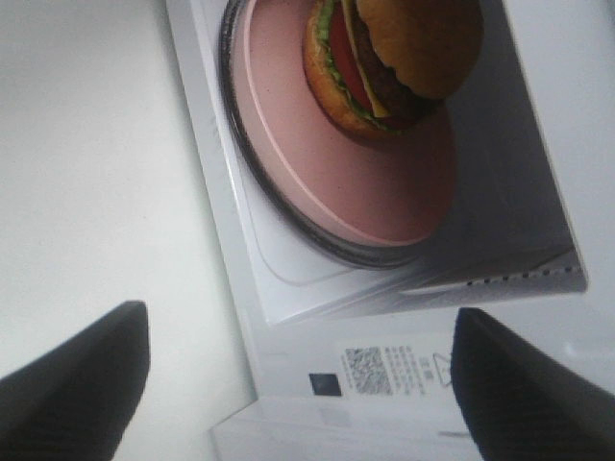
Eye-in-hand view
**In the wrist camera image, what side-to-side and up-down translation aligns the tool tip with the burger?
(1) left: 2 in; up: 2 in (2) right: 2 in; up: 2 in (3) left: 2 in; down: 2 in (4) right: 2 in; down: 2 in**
2

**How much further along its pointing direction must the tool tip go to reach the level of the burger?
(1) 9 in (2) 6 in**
1

